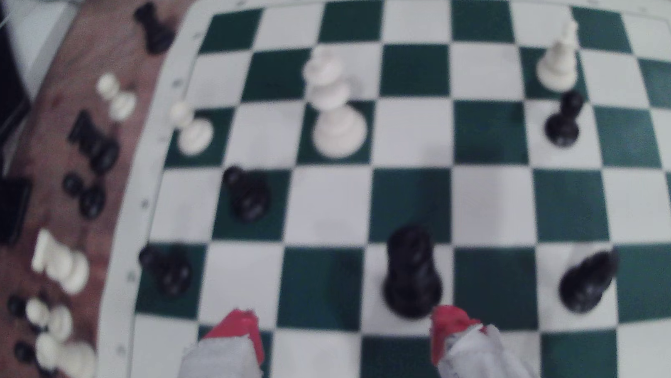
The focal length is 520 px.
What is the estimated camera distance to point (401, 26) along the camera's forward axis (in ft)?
0.814

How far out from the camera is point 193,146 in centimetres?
23.8

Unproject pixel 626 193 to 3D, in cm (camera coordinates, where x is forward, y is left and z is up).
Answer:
(20.0, -13.0, -0.1)

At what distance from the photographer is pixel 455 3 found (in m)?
0.250

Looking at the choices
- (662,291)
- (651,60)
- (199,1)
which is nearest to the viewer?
(662,291)

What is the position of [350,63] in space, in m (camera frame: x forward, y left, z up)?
(0.244, -0.006, 0.061)

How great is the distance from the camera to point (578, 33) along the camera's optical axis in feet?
0.767

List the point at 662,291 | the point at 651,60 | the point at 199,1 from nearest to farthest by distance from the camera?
the point at 662,291 → the point at 651,60 → the point at 199,1

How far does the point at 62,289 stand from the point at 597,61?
301 mm

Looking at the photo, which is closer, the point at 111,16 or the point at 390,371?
the point at 390,371

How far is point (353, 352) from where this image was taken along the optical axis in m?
0.195

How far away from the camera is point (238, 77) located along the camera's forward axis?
25.1 centimetres

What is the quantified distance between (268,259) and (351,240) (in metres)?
0.036

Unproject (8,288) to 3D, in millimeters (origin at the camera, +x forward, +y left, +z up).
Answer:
(231, 197, -56)

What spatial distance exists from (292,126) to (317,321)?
9.0 cm

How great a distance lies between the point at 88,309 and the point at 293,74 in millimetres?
157

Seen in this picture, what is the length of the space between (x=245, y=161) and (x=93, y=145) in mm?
88

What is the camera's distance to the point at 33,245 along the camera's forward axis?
238 mm

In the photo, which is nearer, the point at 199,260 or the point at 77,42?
the point at 199,260

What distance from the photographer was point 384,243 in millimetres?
209

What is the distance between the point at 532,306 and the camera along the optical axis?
7.47 inches

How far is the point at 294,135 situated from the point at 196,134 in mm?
49

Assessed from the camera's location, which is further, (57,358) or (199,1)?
(199,1)
